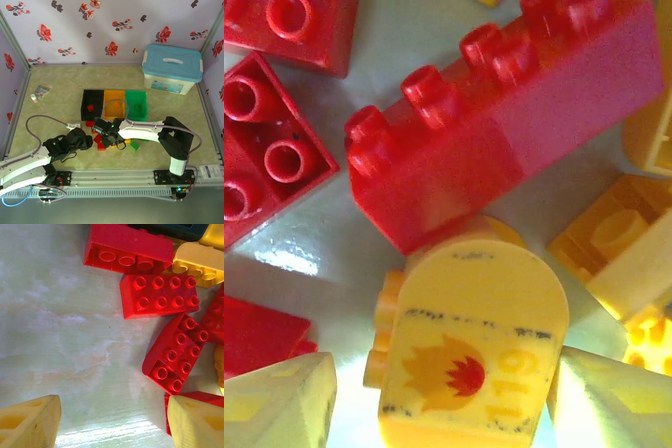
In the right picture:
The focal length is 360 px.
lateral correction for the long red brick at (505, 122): right
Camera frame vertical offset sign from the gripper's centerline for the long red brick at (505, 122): up
